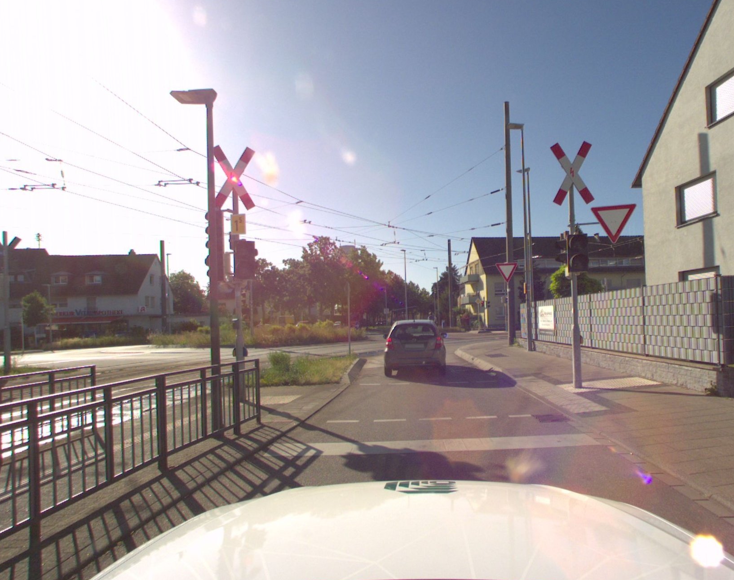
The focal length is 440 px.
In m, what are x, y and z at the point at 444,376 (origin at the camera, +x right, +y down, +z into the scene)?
(2.08, 2.27, 11.24)

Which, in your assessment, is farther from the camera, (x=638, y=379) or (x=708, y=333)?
(x=638, y=379)

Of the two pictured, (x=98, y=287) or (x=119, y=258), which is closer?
(x=98, y=287)

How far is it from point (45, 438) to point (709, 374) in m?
8.68

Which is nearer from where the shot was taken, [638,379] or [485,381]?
[638,379]

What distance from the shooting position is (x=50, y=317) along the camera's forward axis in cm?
5399

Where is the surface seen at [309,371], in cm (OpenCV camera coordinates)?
(-152, 224, 1213)

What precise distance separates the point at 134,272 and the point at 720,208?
193 feet

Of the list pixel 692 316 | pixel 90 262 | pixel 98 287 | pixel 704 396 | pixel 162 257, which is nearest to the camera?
pixel 704 396

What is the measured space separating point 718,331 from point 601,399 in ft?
6.97

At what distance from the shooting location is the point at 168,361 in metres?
19.4

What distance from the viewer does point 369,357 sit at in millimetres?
17938

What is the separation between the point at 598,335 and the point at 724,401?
15.7 ft

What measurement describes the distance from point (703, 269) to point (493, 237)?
145 ft

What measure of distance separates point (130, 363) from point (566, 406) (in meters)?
17.8

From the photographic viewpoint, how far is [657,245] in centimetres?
1525

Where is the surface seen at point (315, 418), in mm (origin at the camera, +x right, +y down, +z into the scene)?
(-775, 2018, 6929)

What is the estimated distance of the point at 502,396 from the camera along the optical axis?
8190 millimetres

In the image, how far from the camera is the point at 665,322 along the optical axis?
308 inches

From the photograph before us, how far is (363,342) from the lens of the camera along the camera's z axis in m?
27.9

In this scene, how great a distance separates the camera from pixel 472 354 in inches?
625

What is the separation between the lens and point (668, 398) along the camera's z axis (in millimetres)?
6562

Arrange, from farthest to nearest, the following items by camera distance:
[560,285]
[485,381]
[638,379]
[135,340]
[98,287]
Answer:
[98,287]
[135,340]
[560,285]
[485,381]
[638,379]
